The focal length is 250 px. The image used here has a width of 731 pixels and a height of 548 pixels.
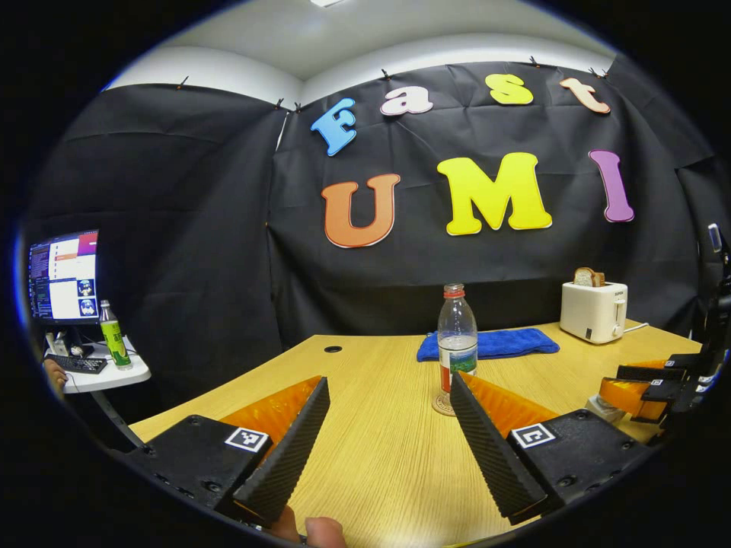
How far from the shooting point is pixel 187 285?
2.229ft

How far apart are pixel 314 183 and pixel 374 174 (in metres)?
0.253

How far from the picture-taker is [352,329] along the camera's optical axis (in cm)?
83.3

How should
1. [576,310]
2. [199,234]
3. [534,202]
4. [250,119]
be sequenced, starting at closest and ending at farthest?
1. [576,310]
2. [534,202]
3. [199,234]
4. [250,119]

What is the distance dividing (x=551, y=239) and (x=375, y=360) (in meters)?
0.651

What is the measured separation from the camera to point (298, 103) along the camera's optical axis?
1076 millimetres

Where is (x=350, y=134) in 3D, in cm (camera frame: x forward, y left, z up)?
(86.5, 7.9, 66.2)

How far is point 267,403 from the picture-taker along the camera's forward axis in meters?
0.104

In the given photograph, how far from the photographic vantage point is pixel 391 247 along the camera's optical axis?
759 mm

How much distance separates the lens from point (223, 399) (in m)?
0.361

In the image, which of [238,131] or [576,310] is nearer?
[576,310]

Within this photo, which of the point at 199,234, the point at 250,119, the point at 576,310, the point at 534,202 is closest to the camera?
the point at 576,310

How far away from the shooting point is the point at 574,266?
558 millimetres

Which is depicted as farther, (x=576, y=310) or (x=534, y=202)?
(x=534, y=202)

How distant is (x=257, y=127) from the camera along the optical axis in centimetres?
92.6

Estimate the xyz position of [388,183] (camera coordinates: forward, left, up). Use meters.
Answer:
(0.774, -0.073, 0.349)

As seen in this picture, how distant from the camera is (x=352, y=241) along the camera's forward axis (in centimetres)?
81.1

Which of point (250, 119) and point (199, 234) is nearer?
point (199, 234)

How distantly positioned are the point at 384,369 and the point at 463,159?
2.435ft

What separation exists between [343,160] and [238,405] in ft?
3.104

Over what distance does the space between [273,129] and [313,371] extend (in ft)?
4.181

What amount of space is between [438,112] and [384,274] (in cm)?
73.8

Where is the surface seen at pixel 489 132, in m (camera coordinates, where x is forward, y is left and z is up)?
(0.640, -0.417, 0.579)
